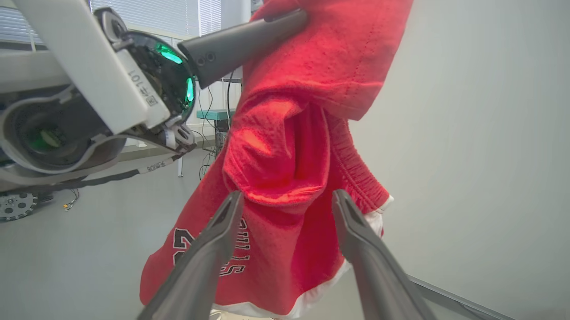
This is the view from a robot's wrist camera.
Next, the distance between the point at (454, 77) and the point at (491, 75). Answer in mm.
74

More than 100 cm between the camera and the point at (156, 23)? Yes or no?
yes

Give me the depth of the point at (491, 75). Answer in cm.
49.2

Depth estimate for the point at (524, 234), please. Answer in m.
0.520

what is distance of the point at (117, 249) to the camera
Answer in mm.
874

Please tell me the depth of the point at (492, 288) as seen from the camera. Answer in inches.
23.0

